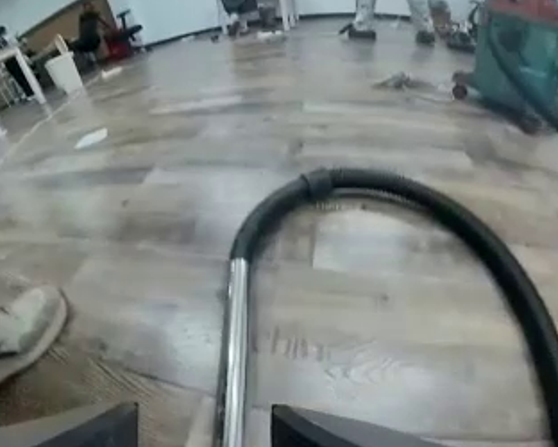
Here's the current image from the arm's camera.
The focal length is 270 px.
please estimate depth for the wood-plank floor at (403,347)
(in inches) 11.3 in
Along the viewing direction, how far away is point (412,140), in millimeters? 663 mm
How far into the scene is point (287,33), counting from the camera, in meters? 2.620 m
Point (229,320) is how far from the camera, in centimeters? 29.1 cm
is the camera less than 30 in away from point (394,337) yes
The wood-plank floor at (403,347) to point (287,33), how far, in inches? 122.8 in
